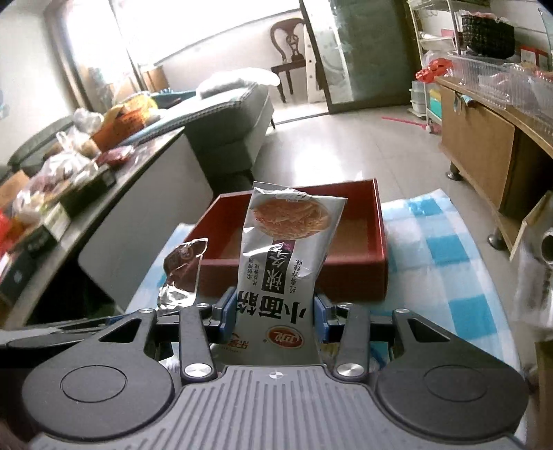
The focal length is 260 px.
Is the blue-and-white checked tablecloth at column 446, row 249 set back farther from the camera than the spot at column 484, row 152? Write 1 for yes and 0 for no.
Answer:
0
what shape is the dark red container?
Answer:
it's a rectangular box with an open top.
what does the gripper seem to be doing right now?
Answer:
moving a snack packet
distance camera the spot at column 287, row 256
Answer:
The camera is 0.127 m from the spot at column 287, row 256.
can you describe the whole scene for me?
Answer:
a black gripper is holding a silvery packet in front of an open dark red box on a checked cloth. behind it is a tilted view of a room with a padded bed or couch, a wooden chair and a bright window area. there's a cluttered counter on the left and a wooden unit with baskets on the right.
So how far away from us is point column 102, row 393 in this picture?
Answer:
That's 0.040 m.
